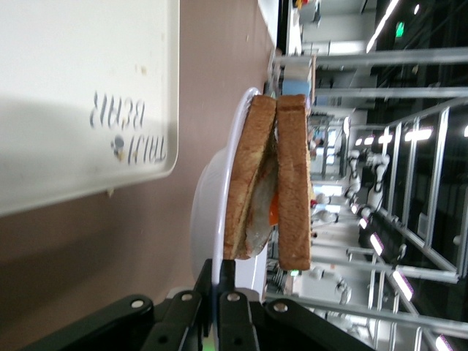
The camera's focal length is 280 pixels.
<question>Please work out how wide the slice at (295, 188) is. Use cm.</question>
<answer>2 cm</answer>
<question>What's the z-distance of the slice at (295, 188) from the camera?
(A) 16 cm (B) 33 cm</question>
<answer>(A) 16 cm</answer>
